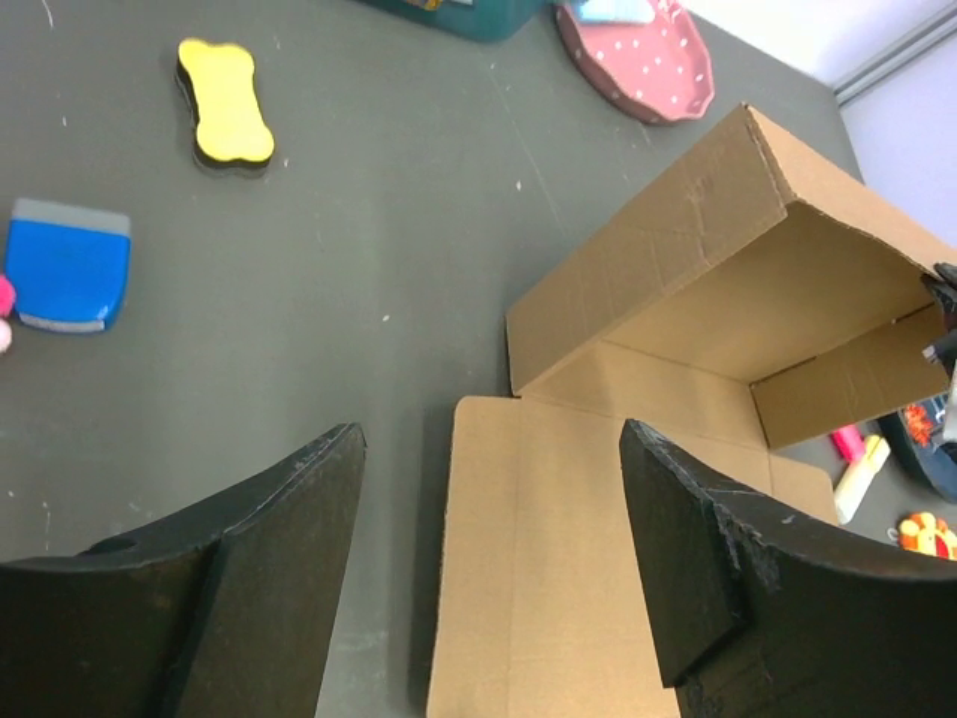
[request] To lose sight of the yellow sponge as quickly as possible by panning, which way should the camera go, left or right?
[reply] Right.
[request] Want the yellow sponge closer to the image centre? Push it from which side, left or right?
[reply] Left.
